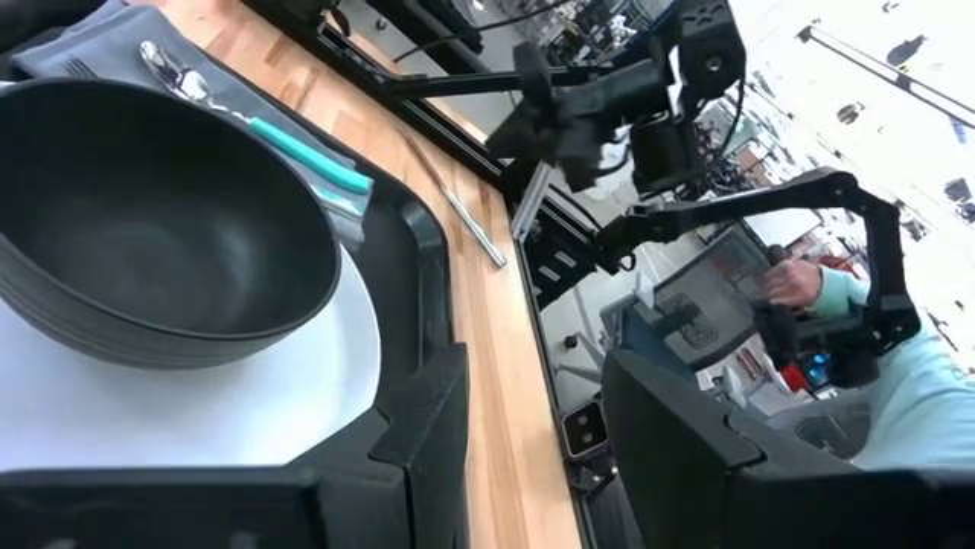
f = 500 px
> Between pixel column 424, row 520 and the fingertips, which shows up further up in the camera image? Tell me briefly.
The fingertips are further up in the camera image.
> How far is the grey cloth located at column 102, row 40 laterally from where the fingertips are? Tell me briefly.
Best guess: 11.6 in to the left.
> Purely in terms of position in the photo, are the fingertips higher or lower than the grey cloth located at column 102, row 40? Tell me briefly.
The fingertips are lower in the photo.
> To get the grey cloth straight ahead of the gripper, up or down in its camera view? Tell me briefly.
That's a move up.
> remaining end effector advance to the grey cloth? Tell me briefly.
Approx. 11.6 in.
